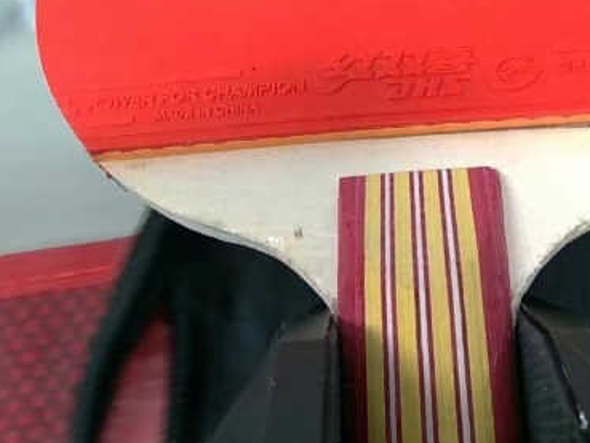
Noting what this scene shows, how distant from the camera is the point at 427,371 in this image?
7.8 cm

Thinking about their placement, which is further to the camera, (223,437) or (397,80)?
(397,80)

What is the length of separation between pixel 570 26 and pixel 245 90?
0.057 m

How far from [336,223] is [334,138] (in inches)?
0.64

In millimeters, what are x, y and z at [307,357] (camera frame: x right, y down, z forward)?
(2, 16, 74)

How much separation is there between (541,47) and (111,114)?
7.6 cm

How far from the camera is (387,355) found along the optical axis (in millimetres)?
80

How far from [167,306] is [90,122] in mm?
51

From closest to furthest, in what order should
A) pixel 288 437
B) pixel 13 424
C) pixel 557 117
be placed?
pixel 288 437 → pixel 557 117 → pixel 13 424

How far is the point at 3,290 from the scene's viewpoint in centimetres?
16.5

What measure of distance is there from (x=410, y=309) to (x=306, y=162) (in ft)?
0.114

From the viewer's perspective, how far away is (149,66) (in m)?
0.118

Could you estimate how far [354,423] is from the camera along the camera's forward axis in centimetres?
7.7

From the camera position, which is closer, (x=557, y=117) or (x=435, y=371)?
(x=435, y=371)

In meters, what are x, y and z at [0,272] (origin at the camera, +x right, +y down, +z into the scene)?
(-0.075, 0.013, 0.168)

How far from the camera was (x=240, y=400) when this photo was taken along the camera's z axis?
0.228 ft

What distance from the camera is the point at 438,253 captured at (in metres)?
0.087

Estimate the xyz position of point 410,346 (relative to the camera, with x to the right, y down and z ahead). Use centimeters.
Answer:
(1.5, 1.6, 7.9)

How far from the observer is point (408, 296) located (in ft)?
0.273

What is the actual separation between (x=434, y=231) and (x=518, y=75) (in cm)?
3.5

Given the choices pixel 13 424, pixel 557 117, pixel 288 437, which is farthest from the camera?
pixel 13 424

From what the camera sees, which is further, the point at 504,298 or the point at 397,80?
the point at 397,80

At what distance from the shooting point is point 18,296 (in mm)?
163
